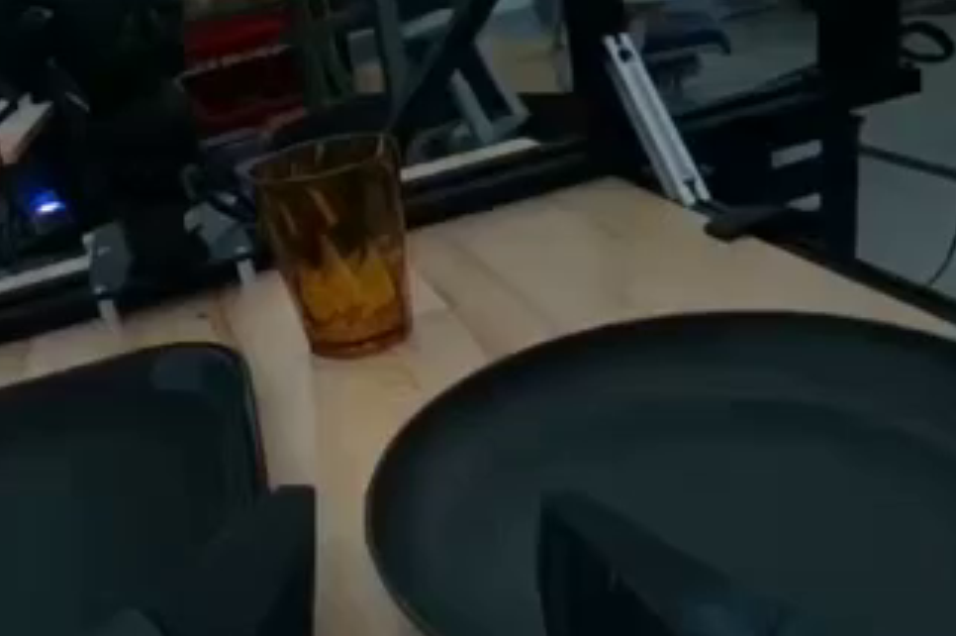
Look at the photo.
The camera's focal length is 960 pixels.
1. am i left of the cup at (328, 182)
Nope.
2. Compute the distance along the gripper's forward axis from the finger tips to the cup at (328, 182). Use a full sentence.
The gripper's remaining advance to be level with the cup at (328, 182) is 16.2 in.
